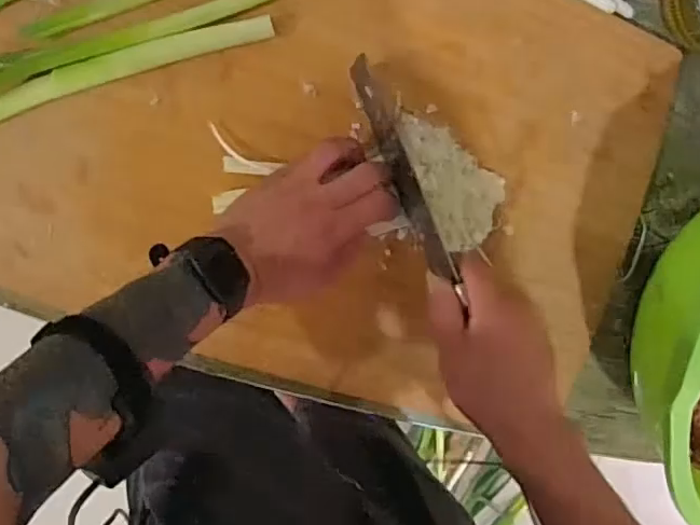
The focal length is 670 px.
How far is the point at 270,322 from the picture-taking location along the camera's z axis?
553mm

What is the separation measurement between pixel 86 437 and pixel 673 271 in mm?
489

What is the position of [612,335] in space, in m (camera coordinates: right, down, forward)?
(0.263, 0.077, 0.632)

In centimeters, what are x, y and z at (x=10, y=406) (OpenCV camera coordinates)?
(-16.7, 7.6, 29.6)

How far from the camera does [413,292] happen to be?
0.572 metres

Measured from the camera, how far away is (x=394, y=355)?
588 mm

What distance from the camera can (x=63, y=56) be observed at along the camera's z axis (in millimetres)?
476

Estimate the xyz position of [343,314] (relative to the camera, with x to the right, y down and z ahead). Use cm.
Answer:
(-0.5, 4.4, 55.8)

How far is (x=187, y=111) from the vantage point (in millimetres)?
508

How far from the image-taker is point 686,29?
558 millimetres

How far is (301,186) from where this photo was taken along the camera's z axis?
486mm

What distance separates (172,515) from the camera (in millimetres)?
479

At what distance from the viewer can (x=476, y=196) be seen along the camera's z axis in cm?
54.7
